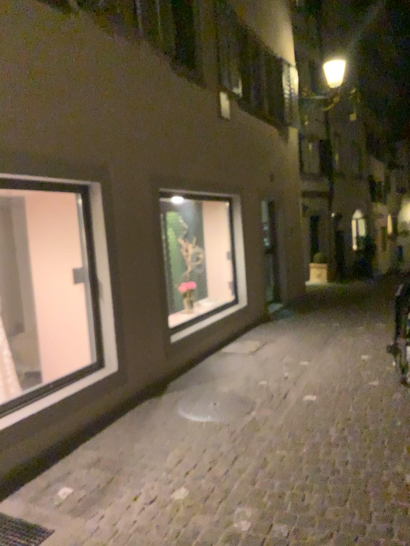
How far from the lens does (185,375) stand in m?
4.90

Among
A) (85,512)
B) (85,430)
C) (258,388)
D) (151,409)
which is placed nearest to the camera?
(85,512)

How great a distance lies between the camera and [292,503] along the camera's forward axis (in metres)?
2.54

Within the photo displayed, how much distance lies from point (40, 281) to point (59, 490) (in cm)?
202

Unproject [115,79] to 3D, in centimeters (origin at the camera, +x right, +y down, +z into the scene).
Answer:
(-84, -178, 434)

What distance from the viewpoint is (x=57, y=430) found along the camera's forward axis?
11.4 ft

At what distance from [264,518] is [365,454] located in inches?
35.6

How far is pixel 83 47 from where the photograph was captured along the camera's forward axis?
12.9 feet

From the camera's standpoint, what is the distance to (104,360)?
13.7 ft

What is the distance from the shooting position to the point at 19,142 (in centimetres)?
327

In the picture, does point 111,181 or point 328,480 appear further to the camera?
point 111,181

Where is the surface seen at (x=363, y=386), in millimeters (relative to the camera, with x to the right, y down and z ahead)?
(1438, 1078, 4152)

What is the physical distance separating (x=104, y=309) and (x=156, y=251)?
980 millimetres

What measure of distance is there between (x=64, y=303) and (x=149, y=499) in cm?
213

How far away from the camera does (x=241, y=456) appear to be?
3.12 metres

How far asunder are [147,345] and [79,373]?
2.88ft

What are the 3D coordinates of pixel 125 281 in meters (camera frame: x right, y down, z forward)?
(-0.76, 0.14, 4.48)

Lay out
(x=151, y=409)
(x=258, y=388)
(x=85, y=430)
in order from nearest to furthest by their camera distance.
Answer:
1. (x=85, y=430)
2. (x=151, y=409)
3. (x=258, y=388)

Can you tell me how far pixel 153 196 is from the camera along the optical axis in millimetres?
4906

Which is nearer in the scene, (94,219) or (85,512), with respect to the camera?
(85,512)

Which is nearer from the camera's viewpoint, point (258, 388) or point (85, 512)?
point (85, 512)

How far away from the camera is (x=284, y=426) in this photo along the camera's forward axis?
11.5ft

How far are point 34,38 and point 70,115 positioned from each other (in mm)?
595
